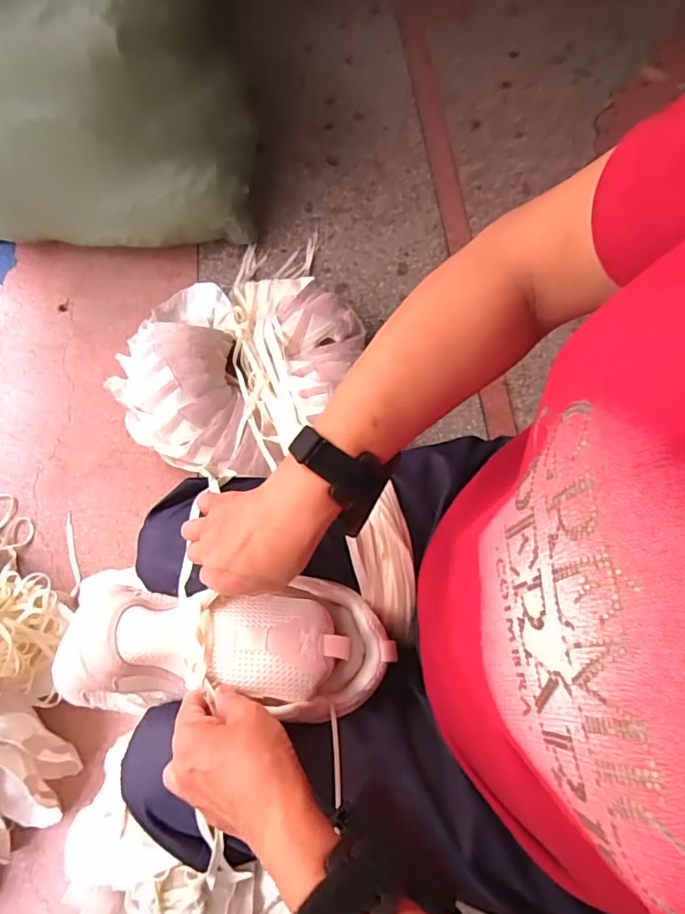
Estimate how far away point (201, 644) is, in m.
0.38
